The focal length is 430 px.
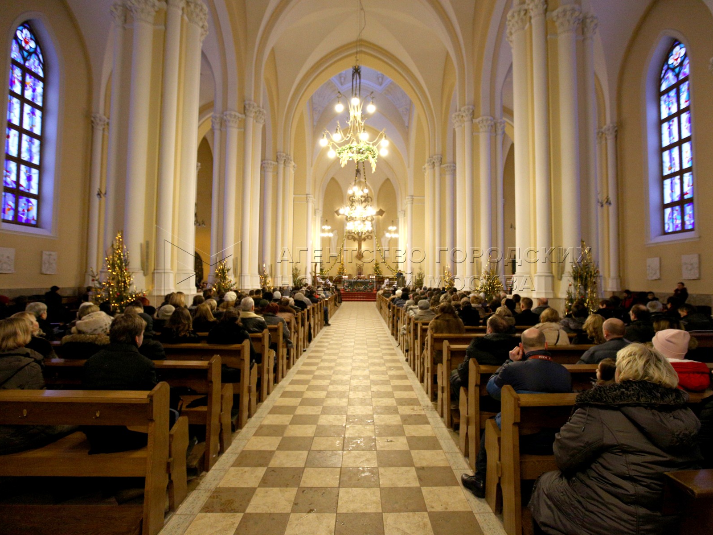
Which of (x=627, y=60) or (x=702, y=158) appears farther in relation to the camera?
(x=627, y=60)

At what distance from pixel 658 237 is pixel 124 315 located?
13520 mm

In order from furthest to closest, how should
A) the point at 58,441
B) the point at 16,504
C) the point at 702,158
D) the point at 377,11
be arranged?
the point at 377,11, the point at 702,158, the point at 58,441, the point at 16,504

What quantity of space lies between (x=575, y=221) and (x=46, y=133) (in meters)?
13.5

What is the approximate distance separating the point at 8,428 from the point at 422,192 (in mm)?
25289

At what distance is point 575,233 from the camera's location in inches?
309

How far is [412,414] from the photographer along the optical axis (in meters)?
4.76

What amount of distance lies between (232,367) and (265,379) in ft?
3.54

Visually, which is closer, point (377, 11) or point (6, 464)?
point (6, 464)

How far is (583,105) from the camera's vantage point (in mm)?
8070

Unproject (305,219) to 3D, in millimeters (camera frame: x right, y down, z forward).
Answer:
(-3033, -2868, 25897)

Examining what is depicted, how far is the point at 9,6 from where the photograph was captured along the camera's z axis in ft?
34.0

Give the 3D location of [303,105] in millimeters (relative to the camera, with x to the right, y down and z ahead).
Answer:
(-2508, -7680, 20511)

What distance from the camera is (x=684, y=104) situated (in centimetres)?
1116

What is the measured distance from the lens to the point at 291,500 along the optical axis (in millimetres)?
2935

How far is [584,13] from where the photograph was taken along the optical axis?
26.3 feet

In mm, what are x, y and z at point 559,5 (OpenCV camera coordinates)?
(3870, -5007, 8059)

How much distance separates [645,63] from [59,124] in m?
16.6

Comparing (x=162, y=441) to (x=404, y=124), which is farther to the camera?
(x=404, y=124)

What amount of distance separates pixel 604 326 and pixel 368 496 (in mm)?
2280

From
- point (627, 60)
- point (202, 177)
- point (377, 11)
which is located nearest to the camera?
point (627, 60)

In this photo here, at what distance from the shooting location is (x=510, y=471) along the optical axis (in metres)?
2.47

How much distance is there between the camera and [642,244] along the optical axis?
12.5m
